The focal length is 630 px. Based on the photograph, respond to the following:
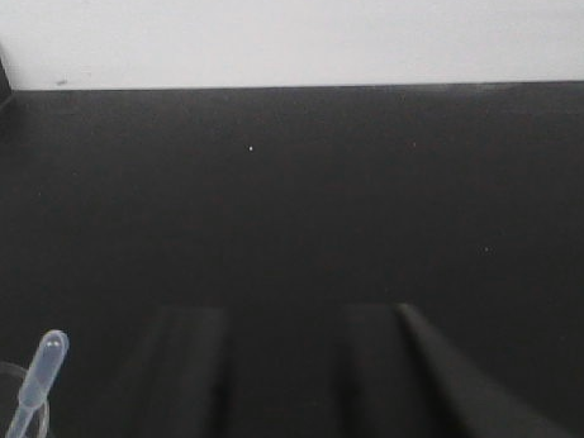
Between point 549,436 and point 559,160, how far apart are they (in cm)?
54.1

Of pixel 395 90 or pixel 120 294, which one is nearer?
pixel 120 294

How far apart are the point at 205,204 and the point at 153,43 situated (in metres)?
0.240

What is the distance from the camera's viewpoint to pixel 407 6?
64.3 centimetres

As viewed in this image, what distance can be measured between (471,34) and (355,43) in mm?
123

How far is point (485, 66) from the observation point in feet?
2.254

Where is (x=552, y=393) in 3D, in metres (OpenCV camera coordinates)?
(0.153, 0.102, 0.380)

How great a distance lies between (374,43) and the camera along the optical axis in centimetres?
67.0

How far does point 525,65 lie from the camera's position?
2.251 ft

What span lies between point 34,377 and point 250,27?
1.565 feet

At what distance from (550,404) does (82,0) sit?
56.3 cm

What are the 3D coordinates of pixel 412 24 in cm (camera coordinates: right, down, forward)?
(12.7, -20.6, 65.6)

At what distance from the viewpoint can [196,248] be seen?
0.485 metres

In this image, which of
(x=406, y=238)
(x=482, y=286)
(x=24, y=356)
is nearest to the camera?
(x=24, y=356)

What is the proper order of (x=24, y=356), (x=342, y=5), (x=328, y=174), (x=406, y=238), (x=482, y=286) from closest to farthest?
1. (x=24, y=356)
2. (x=482, y=286)
3. (x=406, y=238)
4. (x=328, y=174)
5. (x=342, y=5)

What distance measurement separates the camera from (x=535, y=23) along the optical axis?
0.655 meters

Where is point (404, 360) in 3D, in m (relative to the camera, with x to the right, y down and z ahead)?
(0.017, 0.022, 0.097)

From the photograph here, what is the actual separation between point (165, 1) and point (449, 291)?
41.7 centimetres

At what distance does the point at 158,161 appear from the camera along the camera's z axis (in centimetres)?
58.2

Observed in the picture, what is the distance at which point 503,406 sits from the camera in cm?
8.4

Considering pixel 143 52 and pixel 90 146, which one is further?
pixel 143 52

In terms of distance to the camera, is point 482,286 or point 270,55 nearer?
point 482,286

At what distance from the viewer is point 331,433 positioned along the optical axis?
361 millimetres
